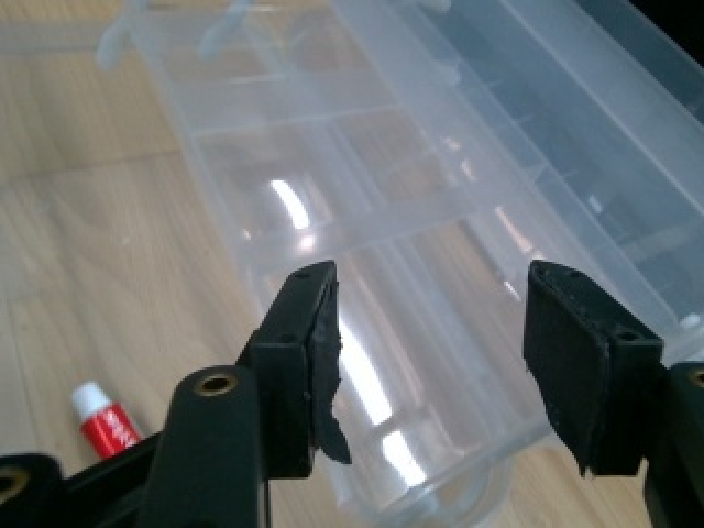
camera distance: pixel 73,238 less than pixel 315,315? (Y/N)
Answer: N
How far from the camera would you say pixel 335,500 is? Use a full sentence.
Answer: Relative to the camera, pixel 335,500 sits at a depth of 0.263 m.
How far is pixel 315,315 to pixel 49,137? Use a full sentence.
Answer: In the real scene, pixel 315,315 and pixel 49,137 are separated by 0.357 m, point to point.
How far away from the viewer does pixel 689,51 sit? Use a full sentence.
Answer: The depth of pixel 689,51 is 1.594 m.
